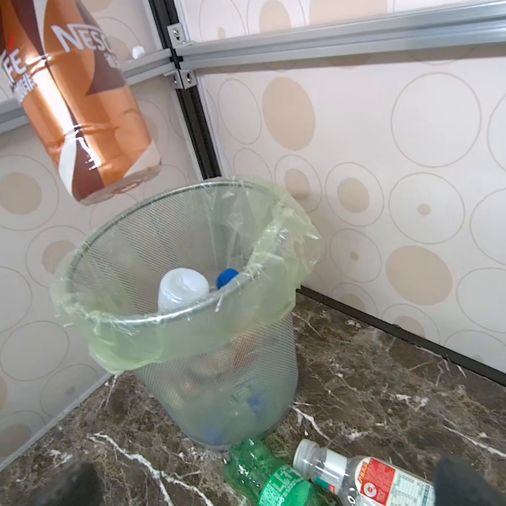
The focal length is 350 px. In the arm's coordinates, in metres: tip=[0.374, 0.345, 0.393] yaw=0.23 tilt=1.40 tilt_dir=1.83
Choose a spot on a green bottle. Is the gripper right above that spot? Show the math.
Green bottle: at (258, 474)
Going straight down, the gripper lands: below the image
Error right in the image ≈ -0.070 m
Error up in the image ≈ 0.155 m
Image right, in the arm's axes = (cos(yaw), sin(yaw)) = (cos(0.23), sin(0.23)) = (0.974, 0.228)
Image up, in the arm's axes = (-sin(yaw), cos(yaw)) = (-0.228, 0.974)
Move = error right × image right + error up × image up = -0.070 × (0.974, 0.228) + 0.155 × (-0.228, 0.974) = (-0.104, 0.135) m
New position = tip + move = (0.374, 0.345) + (-0.104, 0.135) = (0.270, 0.480) m
Distance to move = √((-0.104)² + 0.135²) = 0.170 m
Lined up (within 0.02 m)? 0.170 ≥ 0.02, so no
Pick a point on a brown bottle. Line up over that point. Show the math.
Brown bottle: at (58, 62)
Going straight down, the gripper lands: below the image
Error right in the image ≈ -0.088 m
Error up in the image ≈ 0.153 m
Image right, in the arm's axes = (cos(yaw), sin(yaw)) = (cos(0.23), sin(0.23)) = (0.974, 0.228)
Image up, in the arm's axes = (-sin(yaw), cos(yaw)) = (-0.228, 0.974)
Move = error right × image right + error up × image up = -0.088 × (0.974, 0.228) + 0.153 × (-0.228, 0.974) = (-0.121, 0.129) m
New position = tip + move = (0.374, 0.345) + (-0.121, 0.129) = (0.253, 0.474) m
Distance to move = √((-0.121)² + 0.129²) = 0.177 m
Lined up already (within 0.02 m)? 0.177 ≥ 0.02, so no
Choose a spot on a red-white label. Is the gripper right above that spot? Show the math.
Red-white label: at (375, 481)
Going straight down, the gripper lands: below the image
Error right in the image ≈ 0.063 m
Error up in the image ≈ 0.137 m
Image right, in the arm's axes = (cos(yaw), sin(yaw)) = (cos(0.23), sin(0.23)) = (0.974, 0.228)
Image up, in the arm's axes = (-sin(yaw), cos(yaw)) = (-0.228, 0.974)
Move = error right × image right + error up × image up = 0.063 × (0.974, 0.228) + 0.137 × (-0.228, 0.974) = (0.030, 0.148) m
New position = tip + move = (0.374, 0.345) + (0.030, 0.148) = (0.404, 0.493) m
Distance to move = √(0.030² + 0.148²) = 0.151 m
Lined up (within 0.02 m)? 0.151 ≥ 0.02, so no
